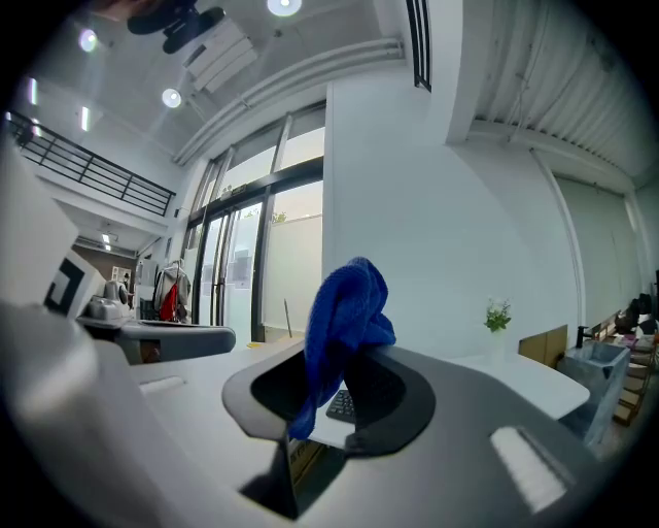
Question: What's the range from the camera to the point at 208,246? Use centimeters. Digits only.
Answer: 237.1

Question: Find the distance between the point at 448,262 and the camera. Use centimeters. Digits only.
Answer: 87.7

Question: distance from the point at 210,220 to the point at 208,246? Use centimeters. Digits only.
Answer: 60.6

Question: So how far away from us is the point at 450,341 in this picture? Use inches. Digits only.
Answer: 30.2

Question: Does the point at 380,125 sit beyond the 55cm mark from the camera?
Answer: Yes

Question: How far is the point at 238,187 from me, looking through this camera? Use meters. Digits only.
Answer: 2.259

